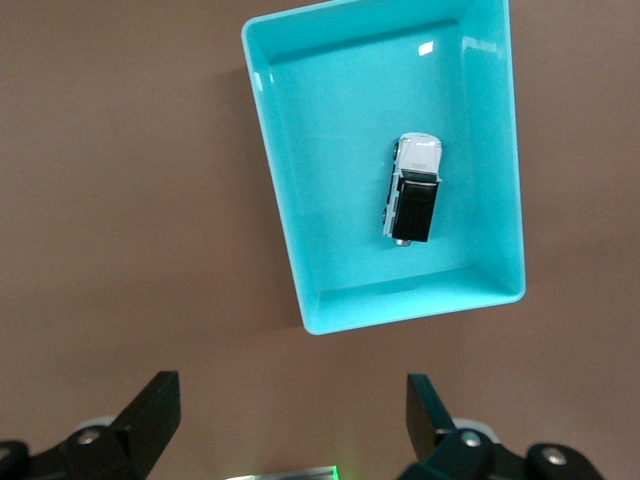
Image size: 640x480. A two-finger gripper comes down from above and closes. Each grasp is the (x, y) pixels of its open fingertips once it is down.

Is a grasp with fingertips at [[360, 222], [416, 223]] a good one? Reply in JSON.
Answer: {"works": false, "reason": "finger_hits_object"}

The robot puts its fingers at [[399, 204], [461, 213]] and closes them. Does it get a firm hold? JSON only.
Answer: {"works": false, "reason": "finger_hits_object"}

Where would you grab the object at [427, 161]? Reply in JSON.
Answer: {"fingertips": [[382, 187], [438, 193]]}

